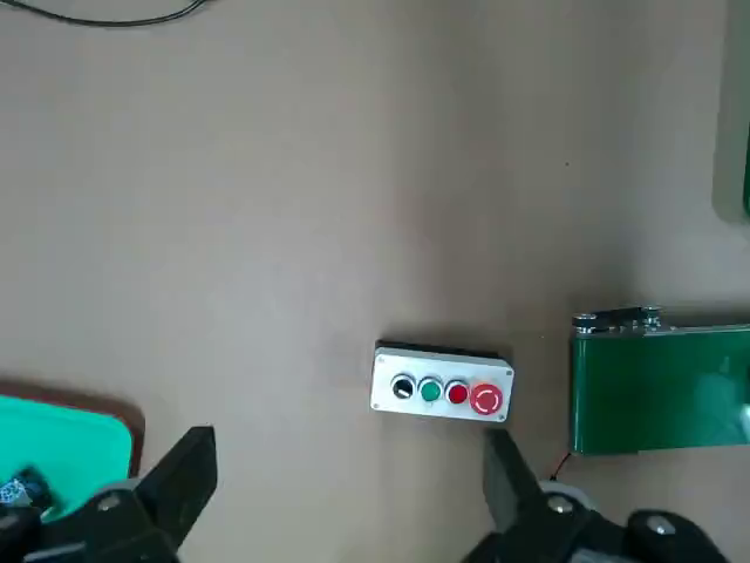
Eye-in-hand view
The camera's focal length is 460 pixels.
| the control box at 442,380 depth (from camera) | 21.7 inches |
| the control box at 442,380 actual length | 6.7 inches |
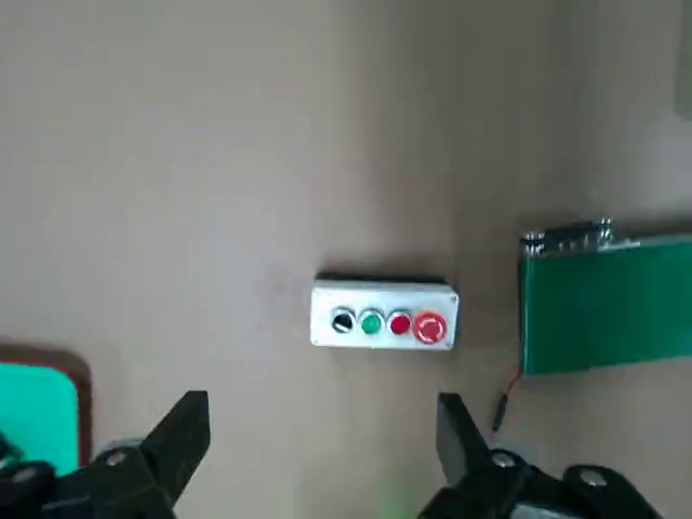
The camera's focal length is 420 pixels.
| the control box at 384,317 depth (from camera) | 19.2 inches |
